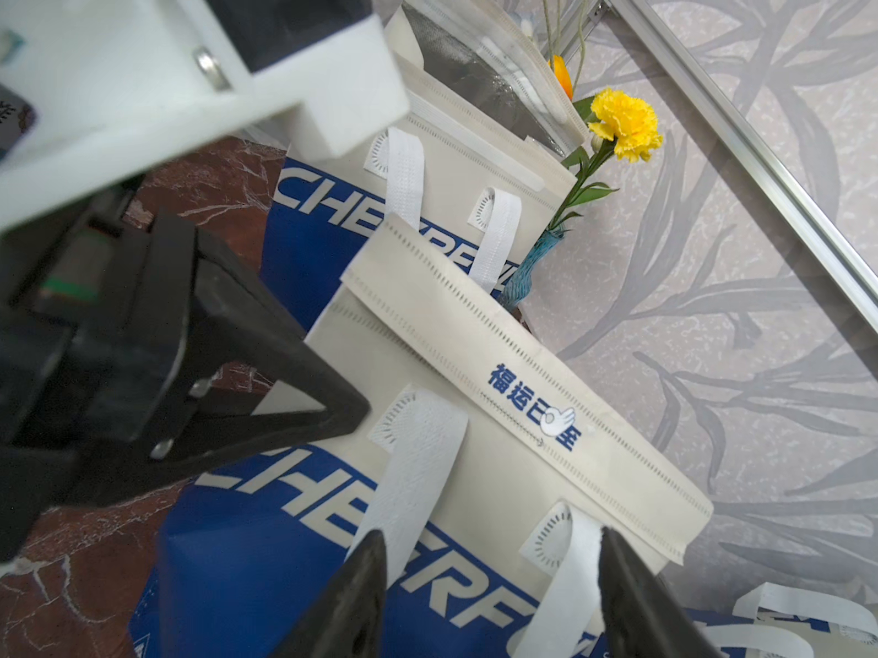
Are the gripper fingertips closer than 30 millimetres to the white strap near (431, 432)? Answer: No
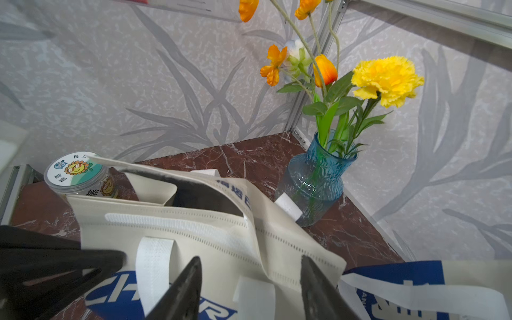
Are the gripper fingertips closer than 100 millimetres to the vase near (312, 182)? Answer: No
